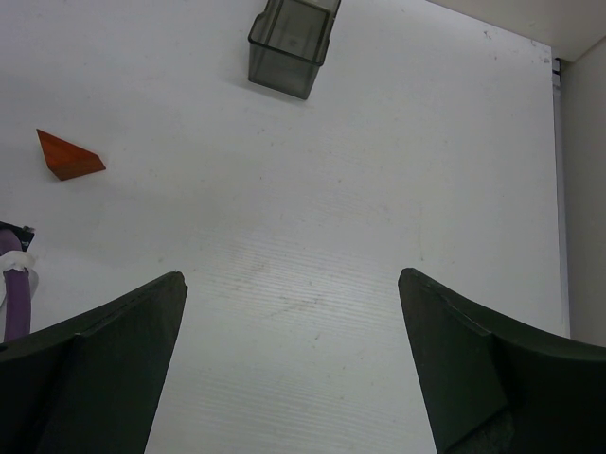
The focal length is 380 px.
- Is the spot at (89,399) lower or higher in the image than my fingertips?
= lower
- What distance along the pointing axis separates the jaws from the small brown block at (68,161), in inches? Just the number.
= 7.1
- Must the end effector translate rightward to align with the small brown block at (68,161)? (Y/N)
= N
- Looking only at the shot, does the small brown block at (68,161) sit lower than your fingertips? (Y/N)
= N
